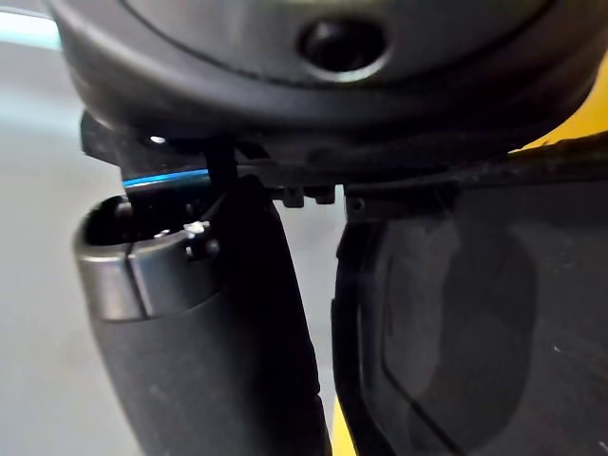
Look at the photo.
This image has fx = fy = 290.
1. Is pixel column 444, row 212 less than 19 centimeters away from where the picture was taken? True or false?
True.
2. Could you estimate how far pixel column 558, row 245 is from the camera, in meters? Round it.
Approx. 0.08 meters.
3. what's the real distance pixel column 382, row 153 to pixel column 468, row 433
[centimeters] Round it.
Approx. 9 centimeters.
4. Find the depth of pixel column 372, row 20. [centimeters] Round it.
Approx. 4 centimeters.
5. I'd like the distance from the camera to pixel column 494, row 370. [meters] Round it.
Approx. 0.09 meters.
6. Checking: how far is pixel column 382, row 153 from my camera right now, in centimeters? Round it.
Approx. 7 centimeters.
